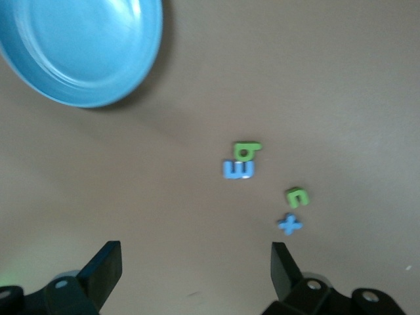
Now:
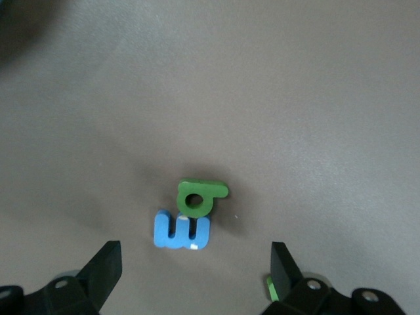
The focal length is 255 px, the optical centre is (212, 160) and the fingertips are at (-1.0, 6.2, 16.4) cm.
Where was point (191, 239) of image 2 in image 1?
[244, 173]
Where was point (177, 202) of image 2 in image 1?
[234, 154]
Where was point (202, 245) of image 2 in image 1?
[250, 175]
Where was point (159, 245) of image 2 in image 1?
[226, 177]
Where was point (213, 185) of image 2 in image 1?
[253, 143]
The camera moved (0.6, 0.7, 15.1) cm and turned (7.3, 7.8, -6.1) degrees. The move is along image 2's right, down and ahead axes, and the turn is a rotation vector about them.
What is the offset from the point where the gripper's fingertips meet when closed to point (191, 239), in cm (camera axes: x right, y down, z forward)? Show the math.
In image 1: (244, 173)
Lens distortion: small
Without the rotation = (244, 173) rotated by (-7.3, -7.8, 6.1) degrees = (206, 207)
Disparity in y = 207 - 239 = -32 px
Pixels from centre = 207 - 160 = 47 px
Depth = (focal length * move down - pixels from centre * move ahead) / disparity = (255 * 0.7 - 47 * 15.1) / (-32) = (178.5 - 709.7) / (-32) = -531.2 / (-32) = 16.6 cm
Right of the camera = (x - centre x) * depth / focal length = (191 - 212) * 16.6 / 255 = -1.4 cm
Down from the camera = (y - centre y) * depth / focal length = (239 - 160) * 16.6 / 255 = 5.1 cm
Offset = (right, down, depth) - fingertips = (-1.4, 5.1, 16.6) - (-1.0, 6.2, 16.4) = (-0.4, -1.1, 0.2) cm
Between the fingers? maybe
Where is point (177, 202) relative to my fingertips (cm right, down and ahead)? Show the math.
In image 1: (234, 154)
Lens distortion: small
Without the rotation = (234, 154) rotated by (-7.3, -7.8, 6.1) degrees = (198, 187)
Disparity in x = 198 - 177 = 21 px
Pixels from centre = 198 - 212 = -14 px
Depth = (focal length * move right - pixels from centre * move ahead) / disparity = (255 * 0.6 - (-14) * 15.1) / 21 = (153 - (-211.4)) / 21 = 364.4 / 21 = 17.4 cm
Right of the camera = (x - centre x) * depth / focal length = (177 - 212) * 17.4 / 255 = -2.4 cm
Down from the camera = (y - centre y) * depth / focal length = (202 - 160) * 17.4 / 255 = 2.9 cm
Offset = (right, down, depth) - fingertips = (-2.4, 2.9, 17.4) - (-1.0, 6.2, 16.4) = (-1.4, -3.3, 1.0) cm
Between the fingers? no
